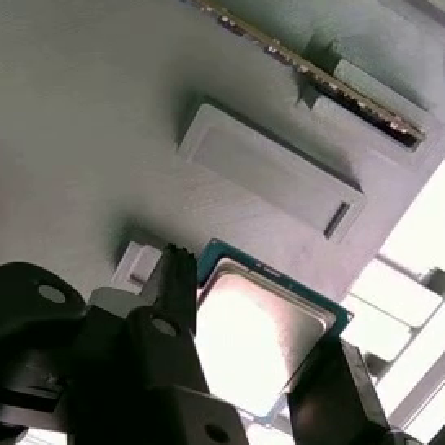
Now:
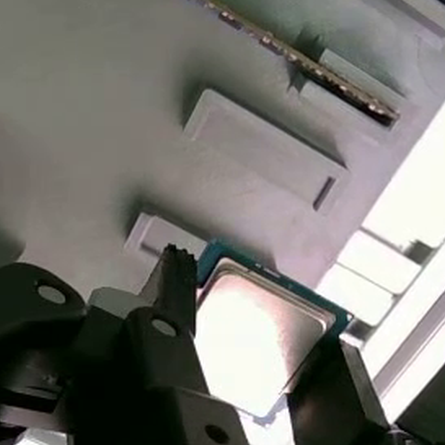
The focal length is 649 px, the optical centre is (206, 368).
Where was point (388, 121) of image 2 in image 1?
[412, 141]
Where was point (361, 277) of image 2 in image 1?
[376, 309]
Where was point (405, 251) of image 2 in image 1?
[424, 280]
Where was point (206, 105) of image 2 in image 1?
[203, 121]
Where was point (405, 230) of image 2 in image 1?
[425, 260]
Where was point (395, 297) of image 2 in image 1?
[413, 330]
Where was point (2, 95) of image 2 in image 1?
out of view
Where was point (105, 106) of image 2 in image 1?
[89, 122]
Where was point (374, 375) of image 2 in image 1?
[388, 414]
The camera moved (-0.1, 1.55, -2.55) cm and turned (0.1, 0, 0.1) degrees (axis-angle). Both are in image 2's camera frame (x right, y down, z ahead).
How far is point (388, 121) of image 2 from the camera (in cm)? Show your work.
Same point in image 1: (412, 141)
Lens distortion: small
With the camera's turn undone = (412, 141) rotated by (-0.1, 0, -0.1) degrees = (411, 142)
Parallax in x = 411 - 388 = 23 px
Pixels from centre = 411 - 206 = 205 px
Depth = (focal length · move right - pixels from centre · move ahead) / parallax = (649 · (-0.1) - 205 · (-2.55)) / 23 = (-64.9 - (-522.75)) / 23 = 457.85 / 23 = 19.9 cm
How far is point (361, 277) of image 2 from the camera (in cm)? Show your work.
Same point in image 1: (376, 309)
Lens distortion: small
With the camera's turn undone = (376, 309) rotated by (-0.1, 0, -0.1) degrees = (376, 310)
Parallax in y = 310 - 277 = 33 px
Pixels from centre = 310 - 368 = -58 px
Depth = (focal length · move down - pixels from centre · move ahead) / parallax = (649 · 1.55 - (-58) · (-2.55)) / 33 = (1005.95 - 147.9) / 33 = 858.05 / 33 = 26.0 cm
